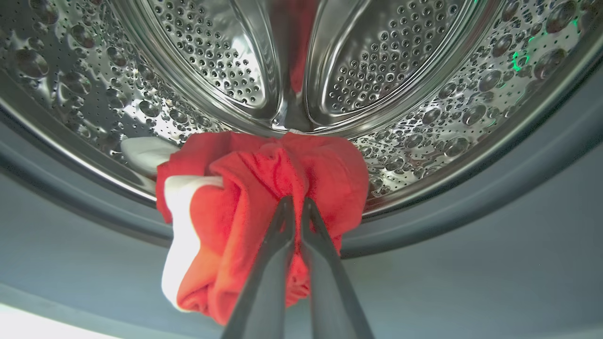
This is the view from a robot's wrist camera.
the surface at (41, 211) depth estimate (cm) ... 11
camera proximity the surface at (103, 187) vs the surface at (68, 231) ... surface at (68, 231)
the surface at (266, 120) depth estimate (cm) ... 41
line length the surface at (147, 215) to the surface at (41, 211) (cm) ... 5
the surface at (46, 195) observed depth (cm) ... 12
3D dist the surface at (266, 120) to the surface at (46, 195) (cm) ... 31
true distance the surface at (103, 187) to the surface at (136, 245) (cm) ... 4
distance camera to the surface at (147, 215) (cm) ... 15
